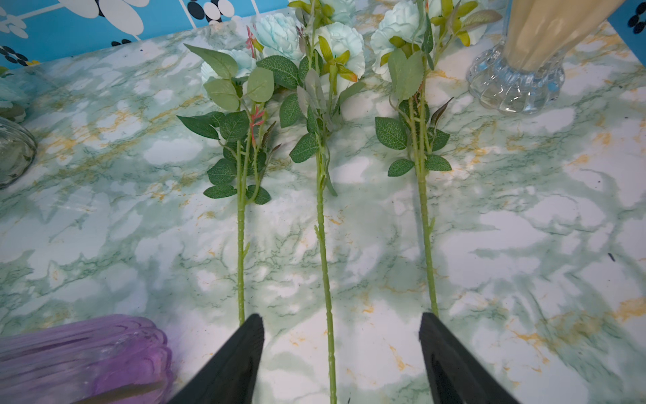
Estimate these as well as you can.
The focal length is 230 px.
depth from camera for the spot at x=339, y=31
Roughly is fine. Answer in a sentence. The depth of the spot at x=339, y=31 is 25 cm.
Estimate depth: the spot at x=476, y=84. Roughly is fine. Answer in a sentence. The spot at x=476, y=84 has a depth from the camera of 27 cm.
What's the distance between the spot at x=339, y=31 and the spot at x=476, y=84? Roughly is fine. Answer in a sentence. The direct distance between the spot at x=339, y=31 and the spot at x=476, y=84 works out to 17 cm.
How far back from the spot at x=518, y=332 is the spot at x=103, y=74 along the optical axis? Roughly is fine. Answer in a sentence. The difference in camera distance, the spot at x=103, y=74 minus the spot at x=518, y=332, is 21 cm.
